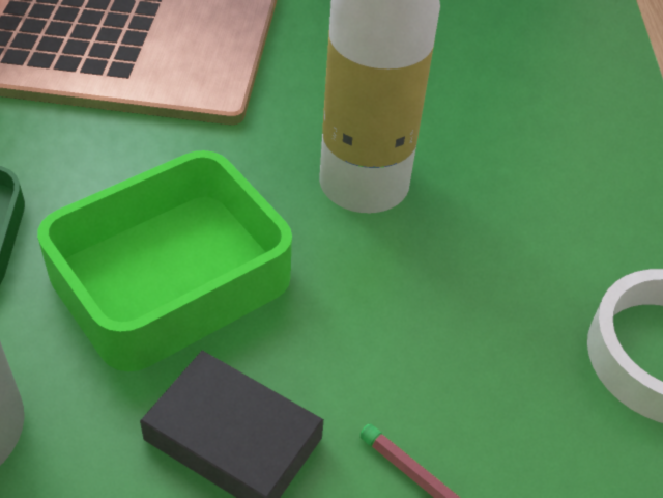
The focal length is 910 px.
What's the length of the vector from point (419, 105) to the tray at (166, 257)?
(A) 381 millimeters
(B) 176 millimeters
(C) 1798 millimeters
(D) 828 millimeters

(B) 176 millimeters

closest to cam between the tray at (166, 257) and the box at (232, 430)?
(A) the tray
(B) the box

(B) the box

depth from camera for point (275, 352)
(A) 886 millimeters
(B) 1541 millimeters
(C) 2679 millimeters
(D) 510 millimeters

(D) 510 millimeters

What's the distance to point (70, 321) from the camera position?
(A) 775 millimeters
(B) 1166 millimeters
(C) 516 millimeters

(C) 516 millimeters

